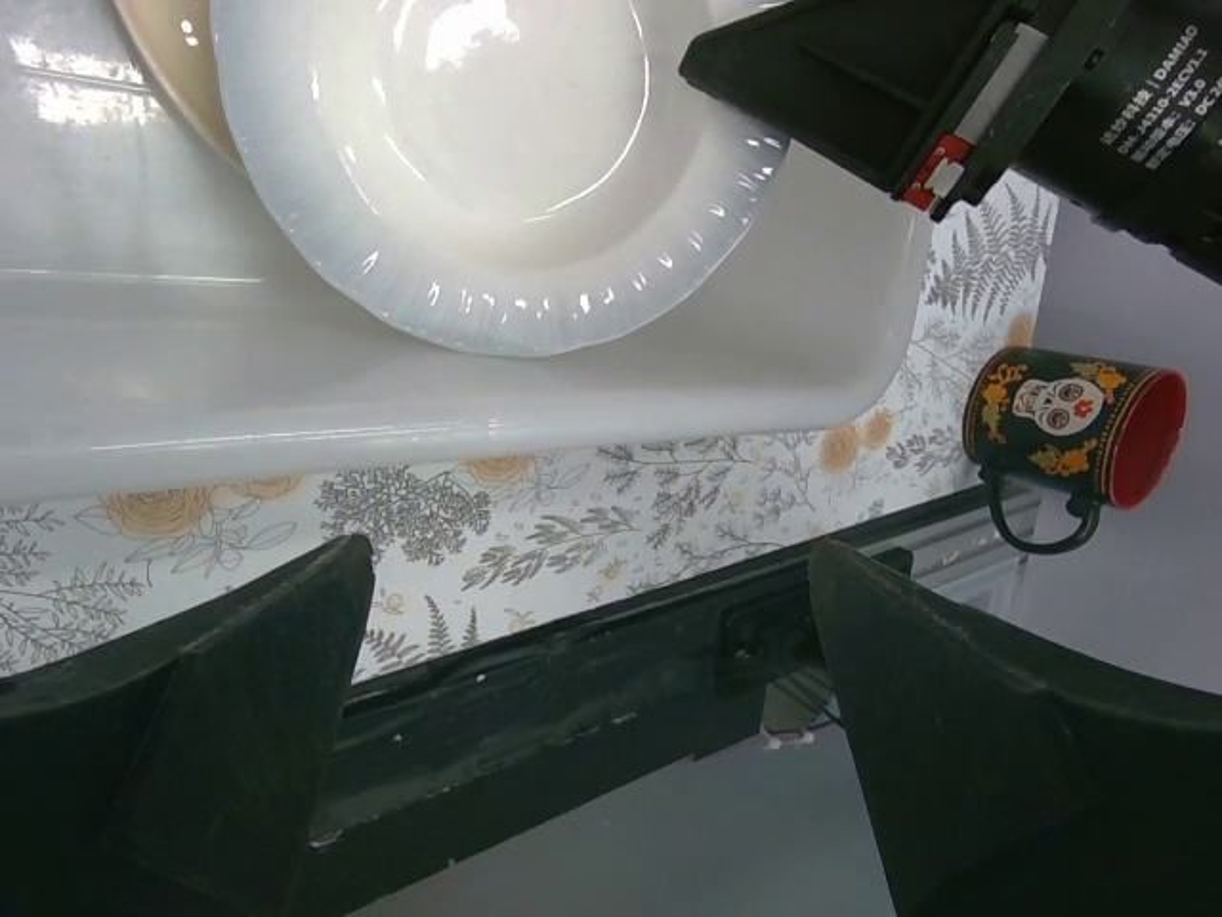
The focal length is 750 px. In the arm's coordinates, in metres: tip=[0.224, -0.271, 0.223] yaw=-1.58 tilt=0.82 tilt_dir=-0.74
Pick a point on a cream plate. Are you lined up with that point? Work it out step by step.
Cream plate: at (176, 67)
Where the gripper would land if lowered vertically: (426, 459)
Gap right in the image ≈ -0.033 m
Gap up in the image ≈ 0.114 m
Image right, in the arm's axes = (cos(yaw), sin(yaw)) = (cos(-1.58), sin(-1.58)) = (-0.009, -1.000)
Image up, in the arm's axes = (-sin(yaw), cos(yaw)) = (1.000, -0.009)
Move = gap right × image right + gap up × image up = -0.033 × (-0.009, -1.000) + 0.114 × (1.000, -0.009) = (0.114, 0.032) m
New position = tip + move = (0.224, -0.271) + (0.114, 0.032) = (0.338, -0.239) m
Length of the move = √(0.114² + 0.032²) = 0.118 m
Lined up (within 0.02 m)? 0.118 ≥ 0.02, so no
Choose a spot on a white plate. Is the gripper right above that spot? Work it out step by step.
White plate: at (506, 172)
Where the gripper would land if lowered vertically: (426, 459)
Gap right in the image ≈ 0.056 m
Gap up in the image ≈ 0.081 m
Image right, in the arm's axes = (cos(yaw), sin(yaw)) = (cos(-1.58), sin(-1.58)) = (-0.009, -1.000)
Image up, in the arm's axes = (-sin(yaw), cos(yaw)) = (1.000, -0.009)
Move = gap right × image right + gap up × image up = 0.056 × (-0.009, -1.000) + 0.081 × (1.000, -0.009) = (0.080, -0.057) m
New position = tip + move = (0.224, -0.271) + (0.080, -0.057) = (0.304, -0.328) m
Length of the move = √(0.080² + (-0.057)²) = 0.098 m
Lined up (within 0.02 m)? 0.098 ≥ 0.02, so no
